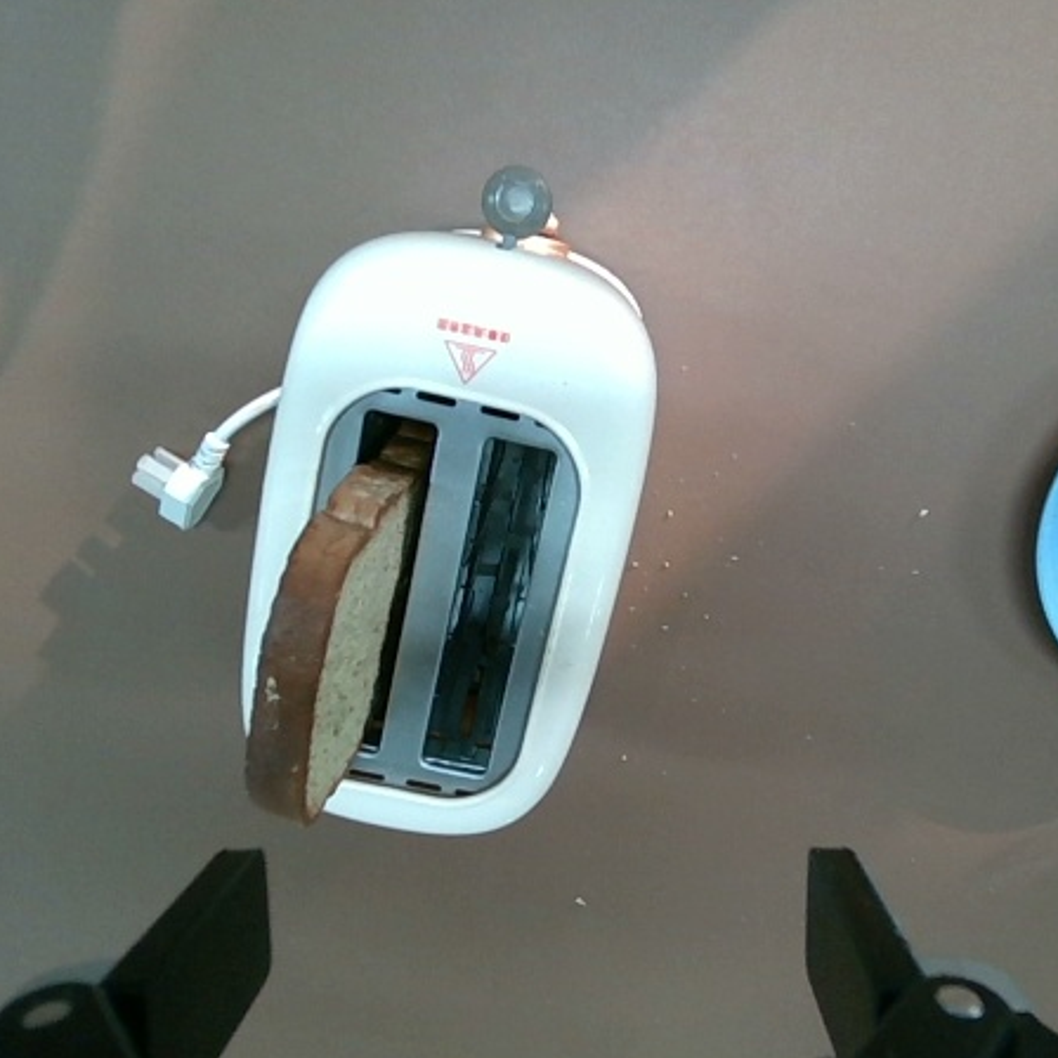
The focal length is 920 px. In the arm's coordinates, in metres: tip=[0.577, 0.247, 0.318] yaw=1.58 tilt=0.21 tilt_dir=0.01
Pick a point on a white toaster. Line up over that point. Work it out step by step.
White toaster: pixel (603, 419)
Spot straight below the gripper: (566, 563)
Gap right in the picture ≈ 0.013 m
Gap up in the picture ≈ 0.050 m
Picture right, in the arm's axes = (cos(yaw), sin(yaw)) = (cos(1.58), sin(1.58)) = (-0.009, 1.000)
Picture up, in the arm's axes = (-sin(yaw), cos(yaw)) = (-1.000, -0.009)
Move = gap right × picture right + gap up × picture up = 0.013 × (-0.009, 1.000) + 0.050 × (-1.000, -0.009) = (-0.050, 0.013) m
New position = tip + move = (0.577, 0.247) + (-0.050, 0.013) = (0.527, 0.260) m
Distance to move = √((-0.050)² + 0.013²) = 0.052 m
Lined up to begin with (within 0.02 m)? 0.052 ≥ 0.02, so no
